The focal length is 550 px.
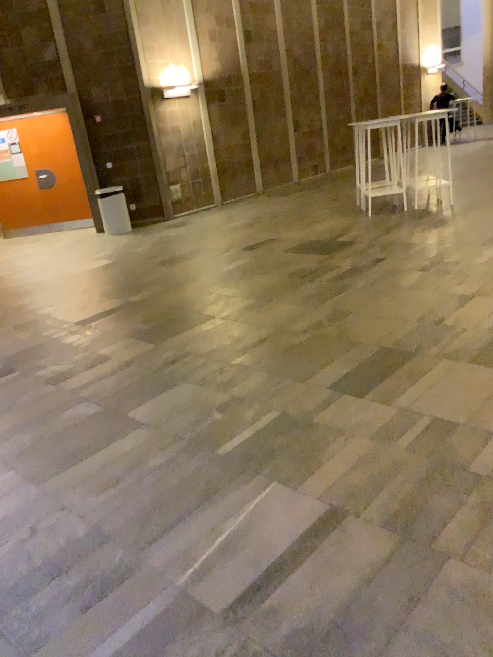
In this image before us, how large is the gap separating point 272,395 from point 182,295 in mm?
2228

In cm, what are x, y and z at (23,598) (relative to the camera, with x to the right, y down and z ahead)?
(-75, 93, 184)

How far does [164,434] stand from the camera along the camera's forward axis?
9.05 ft

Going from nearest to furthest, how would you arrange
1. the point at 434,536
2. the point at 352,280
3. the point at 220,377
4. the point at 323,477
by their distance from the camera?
the point at 434,536, the point at 323,477, the point at 220,377, the point at 352,280

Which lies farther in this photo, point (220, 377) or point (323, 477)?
point (220, 377)

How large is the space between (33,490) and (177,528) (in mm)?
803

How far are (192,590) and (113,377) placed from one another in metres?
1.96

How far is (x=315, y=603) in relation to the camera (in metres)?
1.65

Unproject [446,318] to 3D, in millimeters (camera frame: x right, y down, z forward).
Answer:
(1332, -20, 3604)

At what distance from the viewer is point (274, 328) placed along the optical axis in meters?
3.90

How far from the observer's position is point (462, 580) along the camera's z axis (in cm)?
166

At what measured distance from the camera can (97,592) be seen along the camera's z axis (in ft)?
5.94

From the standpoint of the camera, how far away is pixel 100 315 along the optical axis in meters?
4.80

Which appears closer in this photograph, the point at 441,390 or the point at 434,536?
the point at 434,536

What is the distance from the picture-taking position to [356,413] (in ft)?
8.73

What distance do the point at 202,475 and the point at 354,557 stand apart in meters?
0.79

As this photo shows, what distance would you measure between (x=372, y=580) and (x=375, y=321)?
2.26m

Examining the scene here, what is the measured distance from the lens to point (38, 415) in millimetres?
3156

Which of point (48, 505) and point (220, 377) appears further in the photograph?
point (220, 377)

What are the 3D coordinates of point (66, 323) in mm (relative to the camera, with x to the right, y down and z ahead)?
(-1557, 18, 4754)

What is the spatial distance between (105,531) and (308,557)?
0.80 metres

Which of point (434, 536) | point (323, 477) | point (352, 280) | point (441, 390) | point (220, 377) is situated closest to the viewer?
point (434, 536)

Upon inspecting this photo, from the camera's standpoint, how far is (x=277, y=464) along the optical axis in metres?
2.36
